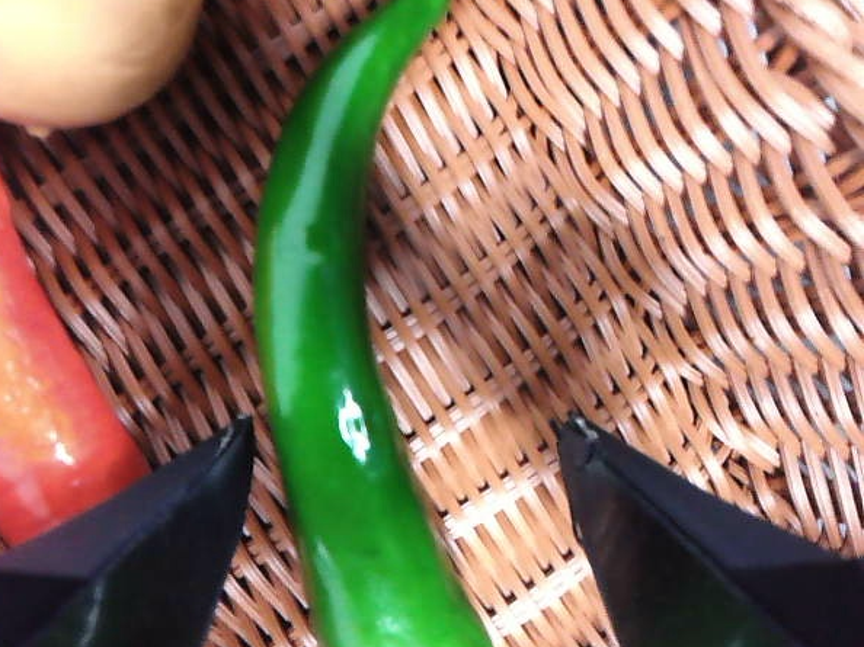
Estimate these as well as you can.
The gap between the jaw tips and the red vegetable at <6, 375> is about 2.9 inches.
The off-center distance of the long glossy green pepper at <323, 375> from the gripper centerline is 0.6 inches to the left.
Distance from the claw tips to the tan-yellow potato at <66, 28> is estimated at 3.6 inches.
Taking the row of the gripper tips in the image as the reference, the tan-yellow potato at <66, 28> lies above it.
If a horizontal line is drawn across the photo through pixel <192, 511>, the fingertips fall above it.
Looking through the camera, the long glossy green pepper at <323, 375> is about 4.7 inches away.
